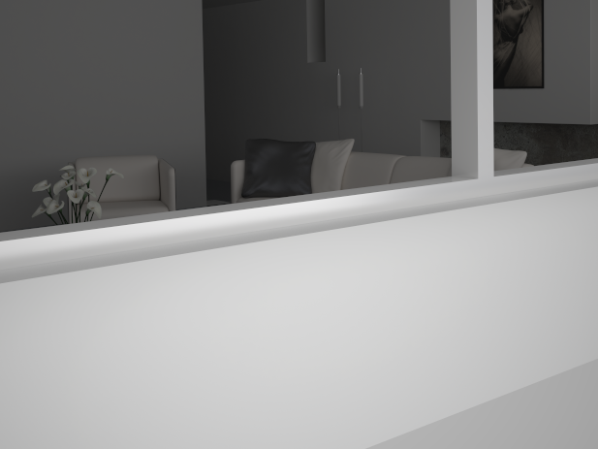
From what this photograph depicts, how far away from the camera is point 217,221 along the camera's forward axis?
2.14 m

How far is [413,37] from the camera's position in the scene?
8263mm

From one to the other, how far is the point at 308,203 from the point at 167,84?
6400mm

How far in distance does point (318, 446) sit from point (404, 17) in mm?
6175

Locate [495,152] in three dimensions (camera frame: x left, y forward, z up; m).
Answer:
(-1.26, 5.49, 0.46)

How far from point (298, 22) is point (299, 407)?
24.2 ft

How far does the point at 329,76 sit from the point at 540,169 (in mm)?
6456

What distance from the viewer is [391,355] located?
3.05 m

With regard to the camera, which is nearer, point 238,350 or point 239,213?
point 239,213

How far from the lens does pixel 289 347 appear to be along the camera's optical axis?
2.75 meters

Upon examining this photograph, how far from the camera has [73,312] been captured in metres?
2.27

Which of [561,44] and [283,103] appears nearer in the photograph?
[561,44]

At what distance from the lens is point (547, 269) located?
11.8ft

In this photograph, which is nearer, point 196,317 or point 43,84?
point 196,317

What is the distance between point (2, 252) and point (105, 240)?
235mm

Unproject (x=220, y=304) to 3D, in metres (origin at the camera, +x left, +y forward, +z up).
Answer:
(0.23, 2.56, -0.23)

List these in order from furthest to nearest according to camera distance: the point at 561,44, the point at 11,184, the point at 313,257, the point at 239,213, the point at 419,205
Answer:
the point at 11,184 → the point at 561,44 → the point at 313,257 → the point at 419,205 → the point at 239,213

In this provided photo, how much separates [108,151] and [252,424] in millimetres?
5829

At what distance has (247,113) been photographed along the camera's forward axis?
10.5 m

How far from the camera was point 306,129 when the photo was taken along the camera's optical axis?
9.69 m

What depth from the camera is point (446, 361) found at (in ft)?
10.6

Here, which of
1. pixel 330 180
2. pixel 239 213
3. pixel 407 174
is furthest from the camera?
pixel 330 180

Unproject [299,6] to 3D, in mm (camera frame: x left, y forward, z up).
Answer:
(0, 9541, 2483)
